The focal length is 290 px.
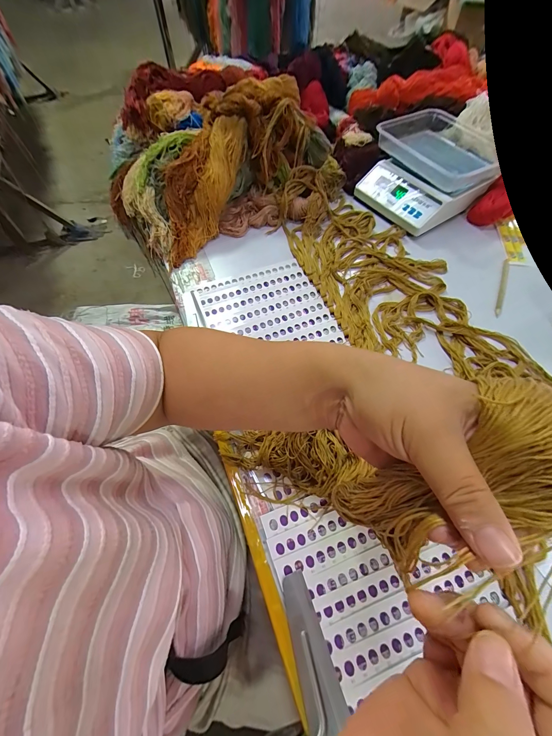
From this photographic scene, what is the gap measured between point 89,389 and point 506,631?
25.2 centimetres

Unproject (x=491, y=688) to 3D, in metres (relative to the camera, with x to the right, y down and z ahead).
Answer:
(0.075, 0.112, 0.101)

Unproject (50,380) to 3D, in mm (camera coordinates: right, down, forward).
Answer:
(-138, 8, 177)

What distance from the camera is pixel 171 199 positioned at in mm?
548

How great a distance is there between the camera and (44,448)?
0.164 m

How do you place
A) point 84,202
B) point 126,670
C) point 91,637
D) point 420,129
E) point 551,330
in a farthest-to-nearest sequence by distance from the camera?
point 84,202, point 420,129, point 551,330, point 126,670, point 91,637

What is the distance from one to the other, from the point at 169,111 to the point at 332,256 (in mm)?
537

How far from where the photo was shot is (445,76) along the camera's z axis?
706 mm

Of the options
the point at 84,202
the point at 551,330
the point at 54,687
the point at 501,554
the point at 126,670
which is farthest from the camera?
the point at 84,202

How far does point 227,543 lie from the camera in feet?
1.219

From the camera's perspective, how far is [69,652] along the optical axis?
16.8 cm

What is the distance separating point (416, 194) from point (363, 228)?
12.1 centimetres

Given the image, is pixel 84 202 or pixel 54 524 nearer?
pixel 54 524

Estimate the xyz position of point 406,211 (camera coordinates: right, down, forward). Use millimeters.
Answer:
(269, -323, 600)

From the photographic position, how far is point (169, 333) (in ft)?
0.921

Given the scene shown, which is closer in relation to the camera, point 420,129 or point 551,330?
point 551,330

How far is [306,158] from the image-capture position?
59.7 centimetres

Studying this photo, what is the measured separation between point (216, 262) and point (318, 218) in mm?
236

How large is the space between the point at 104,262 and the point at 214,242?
1.124 m

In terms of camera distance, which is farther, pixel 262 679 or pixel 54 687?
pixel 262 679

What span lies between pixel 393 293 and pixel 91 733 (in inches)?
23.65

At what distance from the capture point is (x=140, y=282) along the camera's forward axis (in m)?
1.370

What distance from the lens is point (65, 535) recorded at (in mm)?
163
